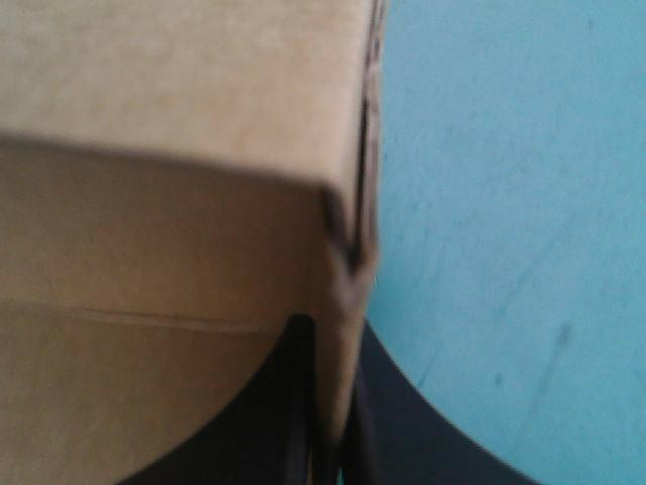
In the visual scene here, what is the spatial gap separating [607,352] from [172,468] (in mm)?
233

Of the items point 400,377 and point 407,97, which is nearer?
point 400,377

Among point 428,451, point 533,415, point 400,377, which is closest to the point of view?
point 428,451

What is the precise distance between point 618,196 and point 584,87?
0.176 feet

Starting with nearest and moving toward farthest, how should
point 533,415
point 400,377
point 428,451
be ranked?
point 428,451, point 400,377, point 533,415

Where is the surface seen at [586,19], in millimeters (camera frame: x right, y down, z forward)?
(124, -93, 236)

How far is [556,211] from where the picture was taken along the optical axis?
0.237m

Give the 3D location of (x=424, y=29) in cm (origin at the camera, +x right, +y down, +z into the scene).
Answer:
(4.8, -8.9, 23.7)

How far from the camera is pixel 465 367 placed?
0.236 m

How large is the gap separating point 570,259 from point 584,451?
8.9 cm

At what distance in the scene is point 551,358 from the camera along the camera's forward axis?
236mm

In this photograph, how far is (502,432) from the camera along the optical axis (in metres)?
0.235

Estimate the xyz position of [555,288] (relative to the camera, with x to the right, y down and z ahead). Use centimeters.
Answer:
(11.0, 3.3, 23.6)

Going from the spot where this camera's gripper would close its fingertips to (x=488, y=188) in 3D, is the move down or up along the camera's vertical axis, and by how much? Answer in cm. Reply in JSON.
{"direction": "up", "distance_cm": 4.7}

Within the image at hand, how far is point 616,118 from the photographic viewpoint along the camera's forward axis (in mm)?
236

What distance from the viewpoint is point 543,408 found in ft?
0.772

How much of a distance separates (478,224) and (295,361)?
16.6 cm

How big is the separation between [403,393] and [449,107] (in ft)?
0.590

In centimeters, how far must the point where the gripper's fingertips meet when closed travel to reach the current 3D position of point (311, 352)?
2.4

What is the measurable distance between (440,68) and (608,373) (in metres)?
0.163

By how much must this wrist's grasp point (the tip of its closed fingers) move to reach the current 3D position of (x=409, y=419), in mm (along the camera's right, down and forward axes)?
(12, -2, -46)

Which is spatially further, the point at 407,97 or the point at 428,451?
the point at 407,97

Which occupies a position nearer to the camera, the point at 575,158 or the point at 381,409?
the point at 381,409

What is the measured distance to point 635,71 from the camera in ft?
0.773

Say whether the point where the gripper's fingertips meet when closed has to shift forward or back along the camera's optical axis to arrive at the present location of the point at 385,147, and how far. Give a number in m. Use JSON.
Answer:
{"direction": "forward", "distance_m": 0.115}

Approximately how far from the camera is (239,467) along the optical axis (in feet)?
0.202

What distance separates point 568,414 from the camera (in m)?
0.235
